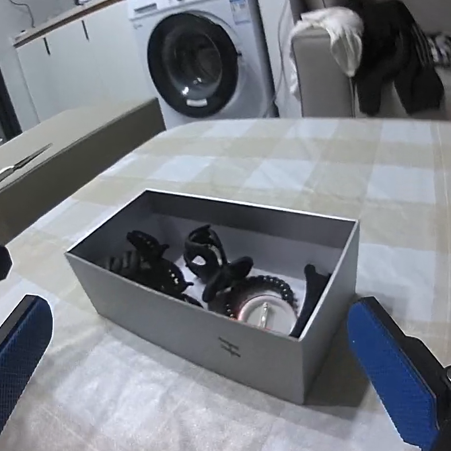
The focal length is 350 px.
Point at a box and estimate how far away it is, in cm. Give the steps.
Location: (282, 241)
Edges: (179, 355), (238, 202)
Apparent size = √((238 - 179)² + (355 - 202)²) = 164 px
Actual size ≈ 11.5 cm
Distance = focal length · actual size / apparent size = 350 · 11.5 / 164 = 24.5 cm
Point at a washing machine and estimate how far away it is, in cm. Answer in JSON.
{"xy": [199, 34], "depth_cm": 138.1}
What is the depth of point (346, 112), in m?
1.072
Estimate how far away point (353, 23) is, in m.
0.973
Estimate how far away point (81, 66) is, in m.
1.918
